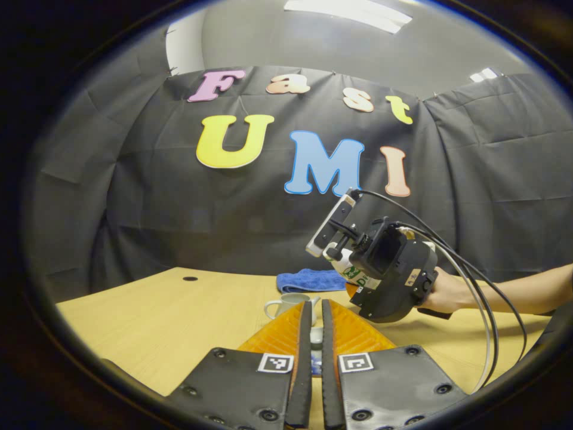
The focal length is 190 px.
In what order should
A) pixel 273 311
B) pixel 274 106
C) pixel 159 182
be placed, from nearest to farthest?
1. pixel 273 311
2. pixel 159 182
3. pixel 274 106

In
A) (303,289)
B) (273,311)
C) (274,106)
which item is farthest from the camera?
(274,106)

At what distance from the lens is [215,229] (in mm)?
741

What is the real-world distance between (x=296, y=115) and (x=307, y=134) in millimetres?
138

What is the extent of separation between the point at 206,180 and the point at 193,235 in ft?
0.85

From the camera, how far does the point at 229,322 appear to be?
0.34 meters

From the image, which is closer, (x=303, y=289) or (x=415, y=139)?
(x=303, y=289)

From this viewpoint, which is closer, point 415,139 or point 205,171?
point 205,171

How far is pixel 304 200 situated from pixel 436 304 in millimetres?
653

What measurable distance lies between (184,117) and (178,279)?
0.84 meters

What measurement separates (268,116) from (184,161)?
0.45 m

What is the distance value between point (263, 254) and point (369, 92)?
1.18m

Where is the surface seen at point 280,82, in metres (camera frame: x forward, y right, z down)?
(0.842, -0.073, -0.843)

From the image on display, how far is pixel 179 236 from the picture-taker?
72.5 cm

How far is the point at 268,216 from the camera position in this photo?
0.76m

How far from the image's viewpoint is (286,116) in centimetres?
80.3

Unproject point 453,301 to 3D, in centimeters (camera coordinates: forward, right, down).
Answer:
(15.9, 22.1, 13.6)

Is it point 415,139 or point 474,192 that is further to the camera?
point 415,139

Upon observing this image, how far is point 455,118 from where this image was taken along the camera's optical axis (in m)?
0.67

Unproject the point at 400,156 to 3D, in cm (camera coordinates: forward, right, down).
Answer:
(84.2, 58.1, -35.6)

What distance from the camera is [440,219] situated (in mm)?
750

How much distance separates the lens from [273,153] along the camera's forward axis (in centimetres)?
77.6

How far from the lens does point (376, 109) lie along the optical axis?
85.6 cm
